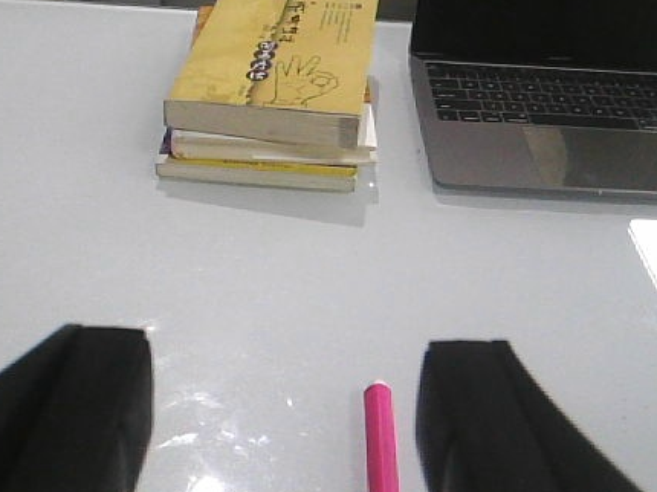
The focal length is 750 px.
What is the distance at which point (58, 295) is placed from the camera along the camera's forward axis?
1.556 ft

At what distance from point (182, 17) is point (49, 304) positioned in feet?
1.371

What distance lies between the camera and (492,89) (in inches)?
27.41

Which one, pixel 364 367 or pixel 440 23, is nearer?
pixel 364 367

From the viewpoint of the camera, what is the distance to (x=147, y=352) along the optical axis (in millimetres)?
109

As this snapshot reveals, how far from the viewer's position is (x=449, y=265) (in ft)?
1.726

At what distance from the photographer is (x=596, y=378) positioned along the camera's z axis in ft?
1.515

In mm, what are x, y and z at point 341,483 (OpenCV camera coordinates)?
(6, 123, 396)

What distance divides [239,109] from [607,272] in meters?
0.284

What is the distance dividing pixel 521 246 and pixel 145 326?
270 mm

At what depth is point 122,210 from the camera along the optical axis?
54.3 centimetres

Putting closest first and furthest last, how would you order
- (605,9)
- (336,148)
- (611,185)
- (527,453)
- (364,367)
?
(527,453)
(364,367)
(336,148)
(611,185)
(605,9)

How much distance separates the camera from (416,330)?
0.478 metres

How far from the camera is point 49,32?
0.732 meters

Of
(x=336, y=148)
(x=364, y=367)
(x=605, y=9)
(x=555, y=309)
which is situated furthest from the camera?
(x=605, y=9)

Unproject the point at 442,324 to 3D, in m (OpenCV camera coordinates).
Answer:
(0.072, 0.050, 0.484)

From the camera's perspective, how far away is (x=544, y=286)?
1.700 feet

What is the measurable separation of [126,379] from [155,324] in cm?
37.5

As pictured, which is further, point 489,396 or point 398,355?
point 398,355

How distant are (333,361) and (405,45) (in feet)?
1.409

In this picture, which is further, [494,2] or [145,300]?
[494,2]

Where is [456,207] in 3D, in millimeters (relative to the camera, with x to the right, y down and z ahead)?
(97, -30, 575)

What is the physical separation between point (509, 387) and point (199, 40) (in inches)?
22.07
